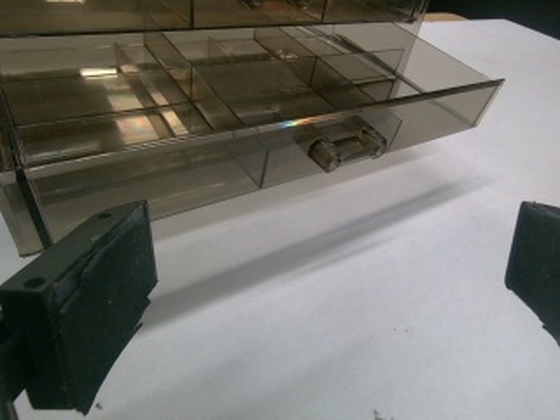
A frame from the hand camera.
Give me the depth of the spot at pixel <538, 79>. ~47.4 centimeters
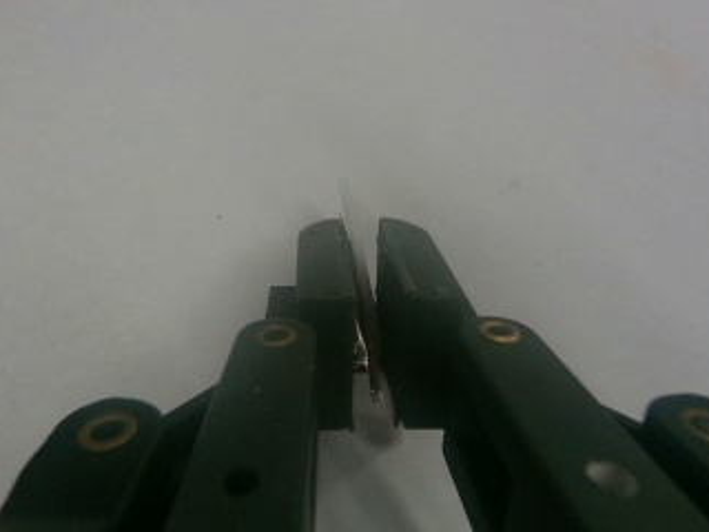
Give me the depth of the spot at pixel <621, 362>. ~12.5 centimeters
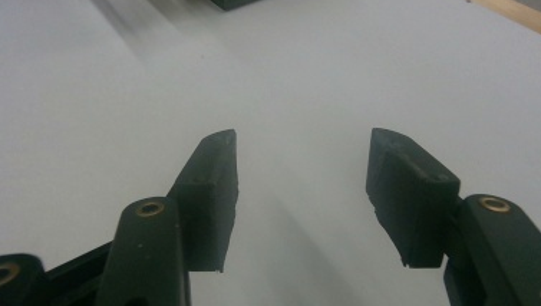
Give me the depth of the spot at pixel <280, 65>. ~22.3 centimeters
